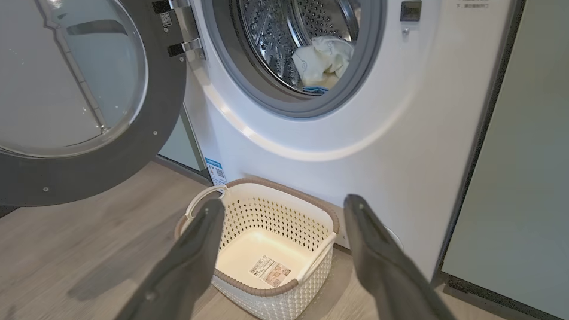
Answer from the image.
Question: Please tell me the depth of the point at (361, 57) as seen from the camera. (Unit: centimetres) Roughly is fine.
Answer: It's about 38 centimetres away.

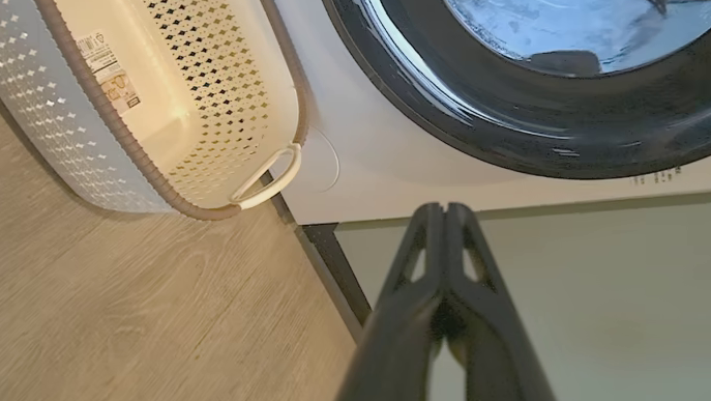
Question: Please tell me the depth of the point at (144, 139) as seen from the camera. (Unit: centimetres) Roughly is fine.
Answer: It's about 57 centimetres away.

